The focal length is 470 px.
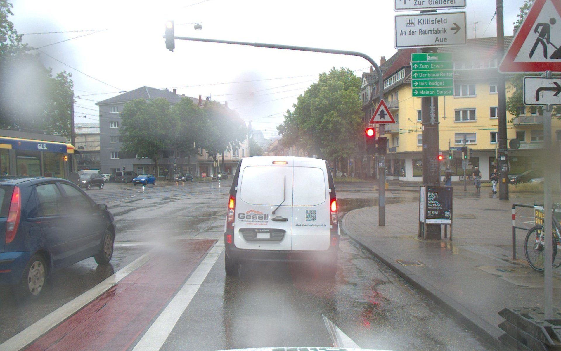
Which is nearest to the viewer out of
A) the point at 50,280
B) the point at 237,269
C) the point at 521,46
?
the point at 521,46

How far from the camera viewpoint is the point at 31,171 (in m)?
5.49

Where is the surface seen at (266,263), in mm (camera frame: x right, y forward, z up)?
(-264, 6773, -1240)

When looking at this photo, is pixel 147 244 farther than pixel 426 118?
No

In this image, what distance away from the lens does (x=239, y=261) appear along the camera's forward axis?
677 cm

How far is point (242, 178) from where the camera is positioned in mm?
6915

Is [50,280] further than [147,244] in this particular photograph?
No

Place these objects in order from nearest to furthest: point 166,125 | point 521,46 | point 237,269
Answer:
point 521,46 < point 237,269 < point 166,125

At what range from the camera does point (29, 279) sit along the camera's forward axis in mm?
5412

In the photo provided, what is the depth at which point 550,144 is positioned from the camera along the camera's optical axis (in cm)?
5245

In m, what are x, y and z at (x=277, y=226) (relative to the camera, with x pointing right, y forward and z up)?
(-0.12, 6.82, -0.75)

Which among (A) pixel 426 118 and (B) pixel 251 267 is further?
(A) pixel 426 118

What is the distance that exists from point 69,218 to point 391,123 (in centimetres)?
1061

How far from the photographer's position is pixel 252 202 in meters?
6.86

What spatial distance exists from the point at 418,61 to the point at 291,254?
22.3 ft

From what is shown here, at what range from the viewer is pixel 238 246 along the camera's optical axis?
22.4 feet

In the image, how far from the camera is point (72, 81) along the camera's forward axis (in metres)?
76.6

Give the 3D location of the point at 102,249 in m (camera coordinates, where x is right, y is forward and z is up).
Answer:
(-3.03, 7.84, -1.21)

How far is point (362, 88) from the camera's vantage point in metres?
12.0

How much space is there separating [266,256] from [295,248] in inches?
17.2

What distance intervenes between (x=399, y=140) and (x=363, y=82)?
1689 millimetres

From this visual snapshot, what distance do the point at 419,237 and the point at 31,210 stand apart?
28.8 feet

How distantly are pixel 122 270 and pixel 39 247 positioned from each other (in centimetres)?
207
